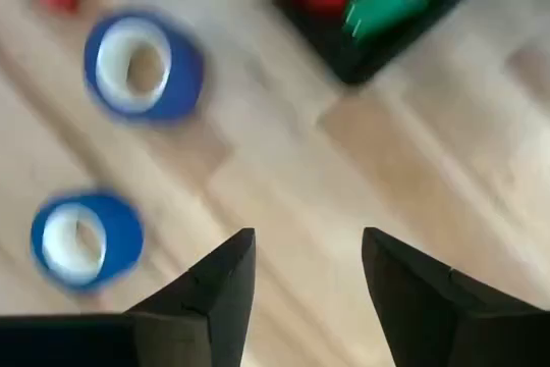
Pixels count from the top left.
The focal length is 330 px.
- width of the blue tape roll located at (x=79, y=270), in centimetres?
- 6.6 cm, roughly.
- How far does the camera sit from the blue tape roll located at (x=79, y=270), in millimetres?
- About 205 mm.
